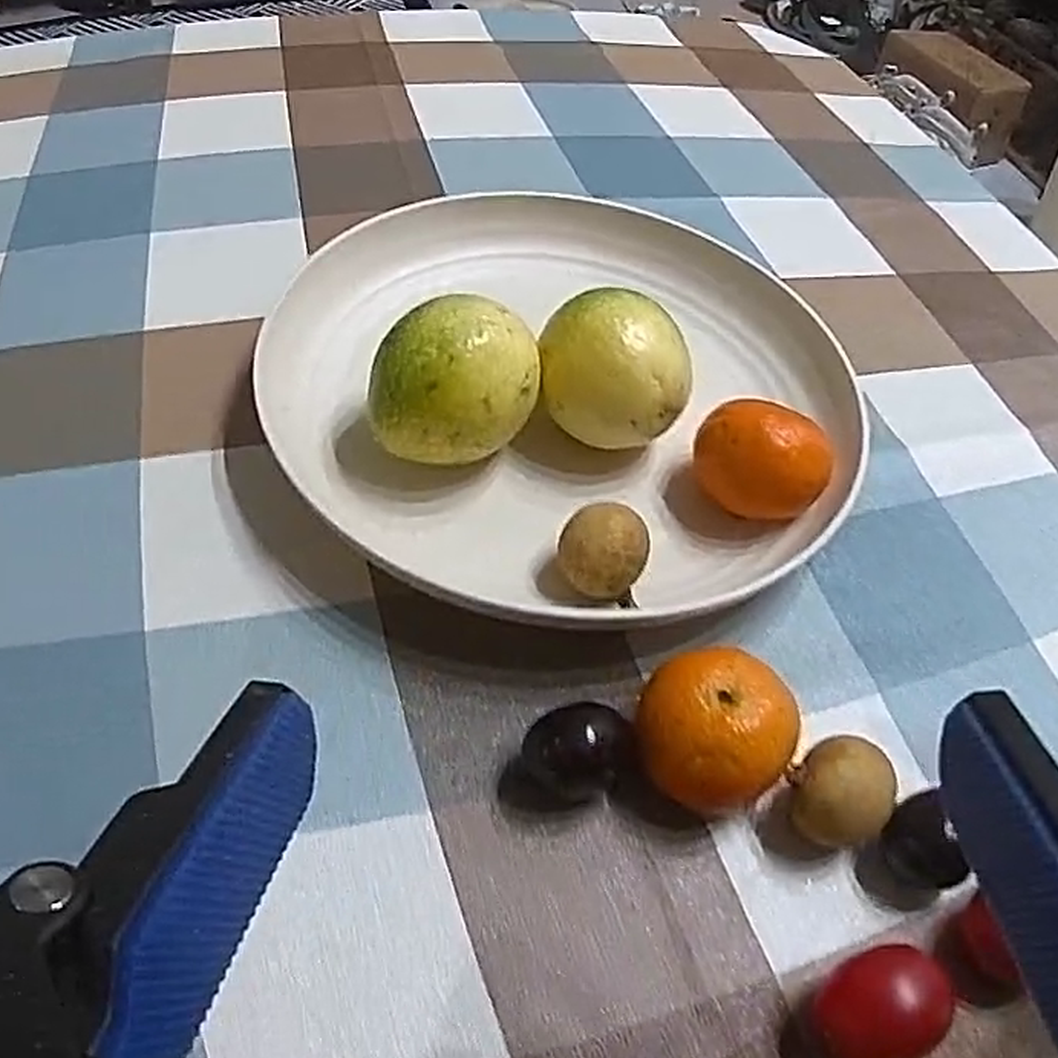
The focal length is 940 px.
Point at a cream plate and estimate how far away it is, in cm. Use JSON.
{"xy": [469, 536], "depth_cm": 26.7}
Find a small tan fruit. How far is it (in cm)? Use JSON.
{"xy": [844, 792], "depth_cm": 20.8}
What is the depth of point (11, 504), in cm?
24.1
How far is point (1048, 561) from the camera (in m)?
0.311
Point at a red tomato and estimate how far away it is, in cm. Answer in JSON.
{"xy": [885, 1006], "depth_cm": 16.9}
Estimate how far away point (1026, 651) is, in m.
0.280
